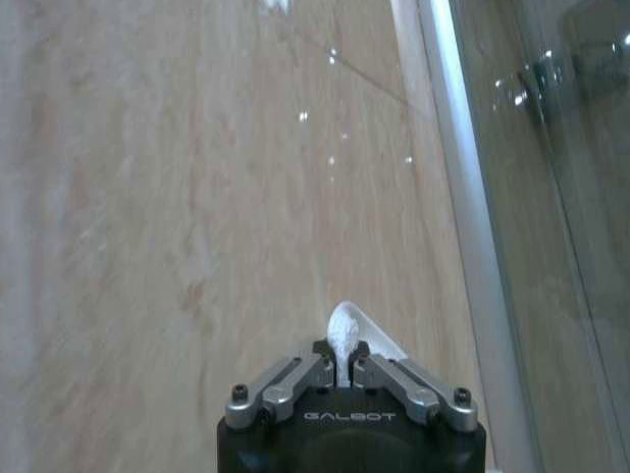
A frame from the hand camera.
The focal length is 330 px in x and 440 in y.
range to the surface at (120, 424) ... 13.2 cm.
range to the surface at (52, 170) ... 13.3 cm.
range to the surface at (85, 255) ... 13.5 cm.
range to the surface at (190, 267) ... 16.4 cm.
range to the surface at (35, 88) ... 13.4 cm.
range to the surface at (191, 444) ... 14.9 cm.
